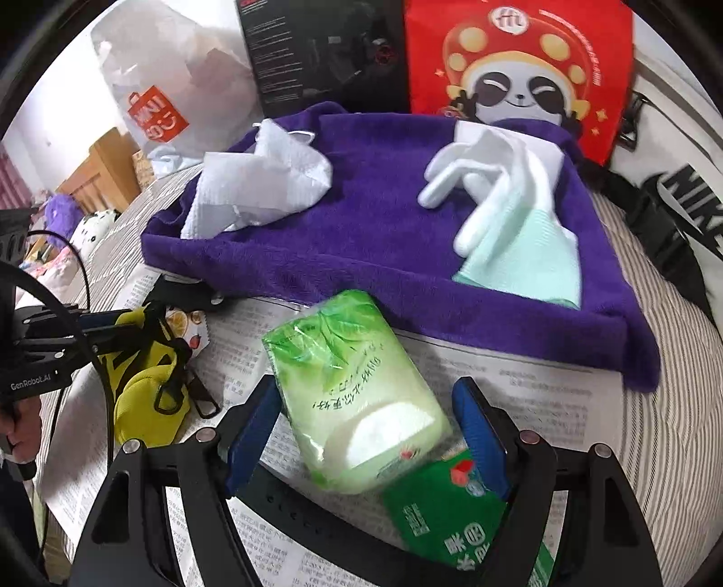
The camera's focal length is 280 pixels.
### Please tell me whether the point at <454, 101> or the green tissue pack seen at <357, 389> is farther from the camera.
point at <454, 101>

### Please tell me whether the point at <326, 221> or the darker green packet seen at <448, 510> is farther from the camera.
point at <326, 221>

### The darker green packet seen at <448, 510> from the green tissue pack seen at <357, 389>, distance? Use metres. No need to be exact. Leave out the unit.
0.07

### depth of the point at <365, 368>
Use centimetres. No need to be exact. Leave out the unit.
10

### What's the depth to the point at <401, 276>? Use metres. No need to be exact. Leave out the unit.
0.11

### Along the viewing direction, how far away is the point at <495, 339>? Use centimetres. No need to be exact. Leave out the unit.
12

